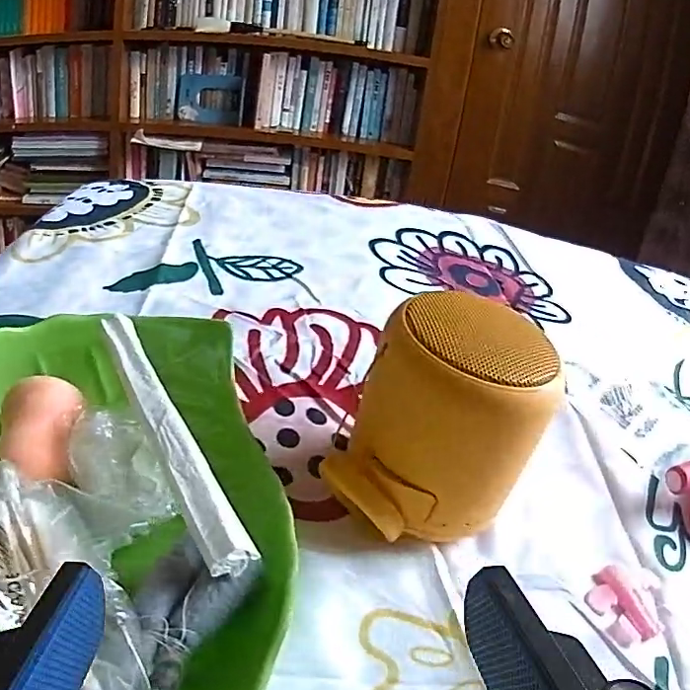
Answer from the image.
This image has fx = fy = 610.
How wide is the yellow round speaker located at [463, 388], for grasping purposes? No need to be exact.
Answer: about 7 centimetres
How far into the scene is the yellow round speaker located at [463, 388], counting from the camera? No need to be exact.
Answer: about 19 centimetres
